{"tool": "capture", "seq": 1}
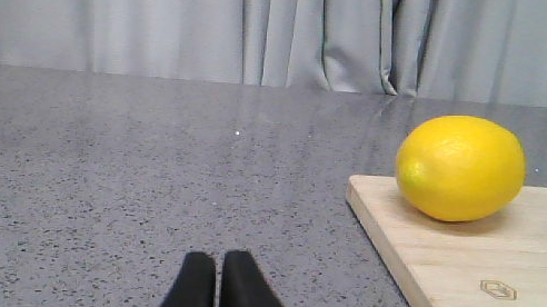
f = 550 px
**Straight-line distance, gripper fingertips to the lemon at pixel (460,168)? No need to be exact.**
240 mm

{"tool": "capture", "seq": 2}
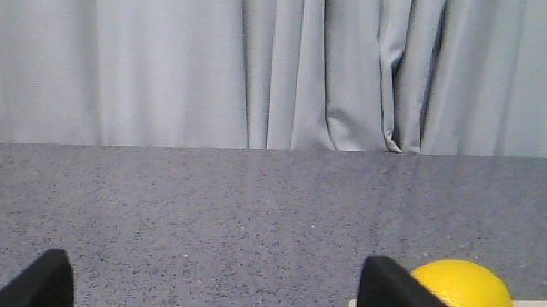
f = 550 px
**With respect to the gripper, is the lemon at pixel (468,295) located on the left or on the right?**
right

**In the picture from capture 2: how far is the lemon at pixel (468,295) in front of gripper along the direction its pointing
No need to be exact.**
184 mm

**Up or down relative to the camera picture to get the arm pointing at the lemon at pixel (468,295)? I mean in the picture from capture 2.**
down

